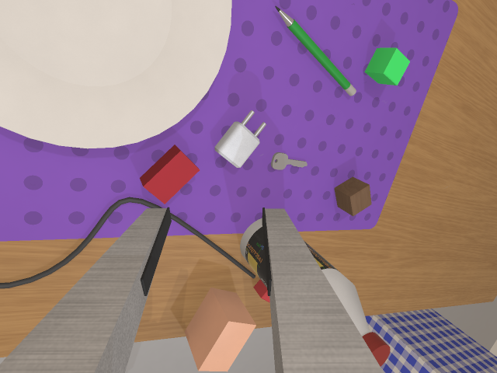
Operator: Which way is the cube located at <387, 66> from the gripper, left or right?
Options: left | right
Robot: right
Operator: Should the end effector go left or right so it's aligned with the pen?
Options: right | left
Robot: right
Operator: Along the tool's pointing axis, how far past the tip is the cube located at <352, 196>?
Options: 5 inches | 1 inch | 3 inches | 9 inches
Robot: 9 inches
Operator: How far do I shift left or right to line up with the block located at <168, 174>?
Options: right 2 inches | left 2 inches
Robot: left 2 inches
Operator: The pen: how far above or below the gripper axis, as the wrist camera sees it?
Options: up 1 inch | down 1 inch
Robot: up 1 inch
Operator: is the key on the gripper's right side
Options: No | Yes
Robot: Yes
Operator: In this image, is the charger less than 4.6 inches from the tips of the fingers?
Options: No | Yes
Robot: No
